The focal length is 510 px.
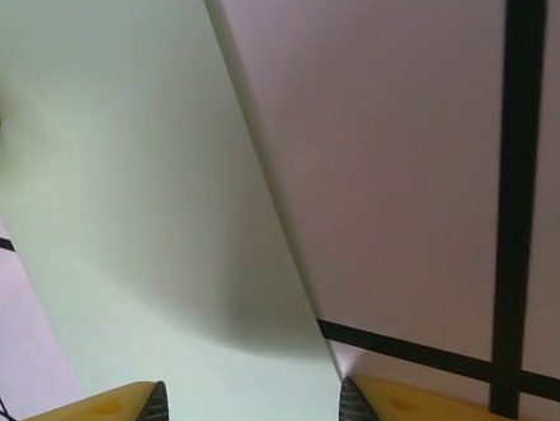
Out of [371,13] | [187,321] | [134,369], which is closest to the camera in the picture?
[371,13]

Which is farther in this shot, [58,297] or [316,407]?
[58,297]

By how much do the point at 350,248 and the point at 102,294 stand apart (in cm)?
7.5

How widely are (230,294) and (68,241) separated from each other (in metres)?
0.051

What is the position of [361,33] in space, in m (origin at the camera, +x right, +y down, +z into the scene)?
(0.010, -0.022, 0.064)

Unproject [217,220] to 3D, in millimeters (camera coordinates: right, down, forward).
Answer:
(-11, 2, 92)

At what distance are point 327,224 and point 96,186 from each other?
0.182 ft

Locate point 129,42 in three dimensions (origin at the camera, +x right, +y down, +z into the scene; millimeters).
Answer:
(-26, -29, 85)

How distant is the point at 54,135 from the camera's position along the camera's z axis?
0.108m

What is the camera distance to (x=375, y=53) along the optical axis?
64 mm

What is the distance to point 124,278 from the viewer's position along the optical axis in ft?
0.382

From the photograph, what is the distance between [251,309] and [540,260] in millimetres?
52

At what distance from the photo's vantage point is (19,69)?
104 mm

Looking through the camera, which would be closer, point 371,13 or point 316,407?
point 371,13

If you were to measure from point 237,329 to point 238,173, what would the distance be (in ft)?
0.116

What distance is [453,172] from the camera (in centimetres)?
6.5

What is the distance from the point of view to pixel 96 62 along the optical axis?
9.1 cm

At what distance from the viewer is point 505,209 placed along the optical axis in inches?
2.52

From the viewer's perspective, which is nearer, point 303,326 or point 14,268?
point 303,326

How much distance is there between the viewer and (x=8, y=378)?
195 mm

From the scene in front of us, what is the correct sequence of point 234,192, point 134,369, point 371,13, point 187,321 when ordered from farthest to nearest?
point 134,369
point 187,321
point 234,192
point 371,13

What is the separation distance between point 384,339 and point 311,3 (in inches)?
2.06

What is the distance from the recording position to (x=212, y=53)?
0.252 ft
